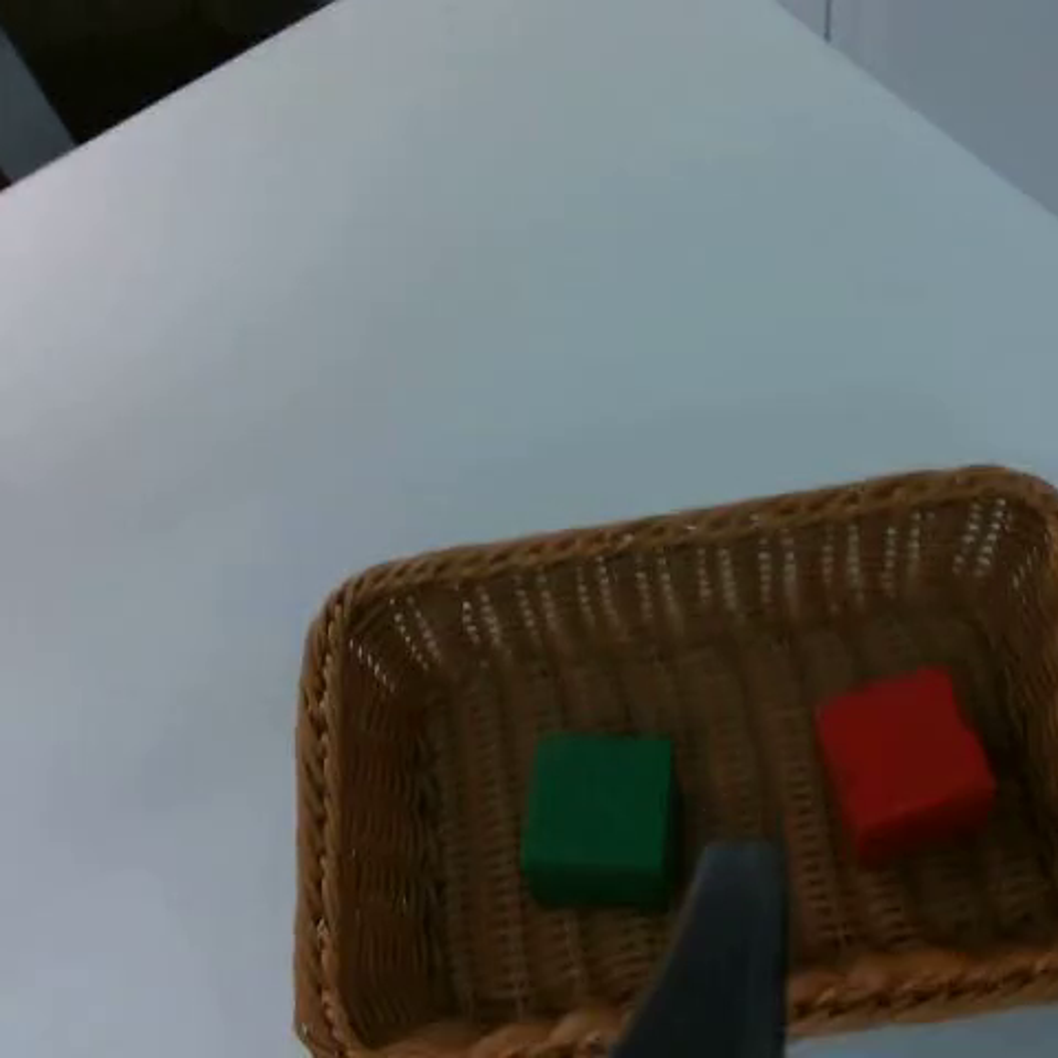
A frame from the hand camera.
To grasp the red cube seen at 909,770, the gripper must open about five centimetres.
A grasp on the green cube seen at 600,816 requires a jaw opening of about five centimetres.
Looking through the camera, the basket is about fifty-four centimetres away.
